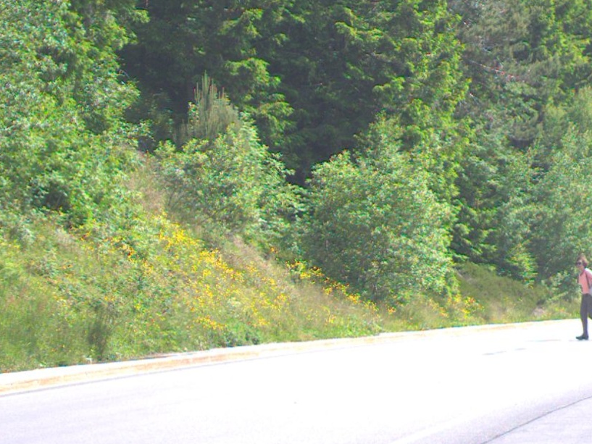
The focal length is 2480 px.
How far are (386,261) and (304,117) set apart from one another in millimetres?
6538

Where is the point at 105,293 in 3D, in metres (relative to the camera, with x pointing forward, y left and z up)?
(45.64, 3.49, -1.31)

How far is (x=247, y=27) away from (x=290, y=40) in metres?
2.15

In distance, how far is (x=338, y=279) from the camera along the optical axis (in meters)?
61.9

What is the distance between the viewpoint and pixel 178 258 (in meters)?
52.5

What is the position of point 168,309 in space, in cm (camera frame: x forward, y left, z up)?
(4695, 240, -165)

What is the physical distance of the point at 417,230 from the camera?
64.3 metres

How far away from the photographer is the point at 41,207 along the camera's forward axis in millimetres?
47998

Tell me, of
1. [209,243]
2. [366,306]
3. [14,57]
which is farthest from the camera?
[366,306]

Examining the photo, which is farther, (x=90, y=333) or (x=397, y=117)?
(x=397, y=117)

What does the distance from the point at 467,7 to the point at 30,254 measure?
117ft

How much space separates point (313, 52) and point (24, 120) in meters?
27.3

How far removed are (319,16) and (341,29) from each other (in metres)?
0.89

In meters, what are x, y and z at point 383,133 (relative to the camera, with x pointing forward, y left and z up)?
(71.60, -2.53, 2.54)

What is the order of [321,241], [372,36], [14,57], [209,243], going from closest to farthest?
[14,57]
[209,243]
[321,241]
[372,36]

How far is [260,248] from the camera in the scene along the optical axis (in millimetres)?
60047

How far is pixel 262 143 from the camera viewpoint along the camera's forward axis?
6189 cm

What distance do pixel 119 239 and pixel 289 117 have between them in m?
20.7

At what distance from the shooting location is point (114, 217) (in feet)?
164

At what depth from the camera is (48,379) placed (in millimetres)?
32661

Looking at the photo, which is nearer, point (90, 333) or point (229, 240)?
point (90, 333)

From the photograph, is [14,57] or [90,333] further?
[14,57]

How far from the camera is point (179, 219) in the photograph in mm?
54349
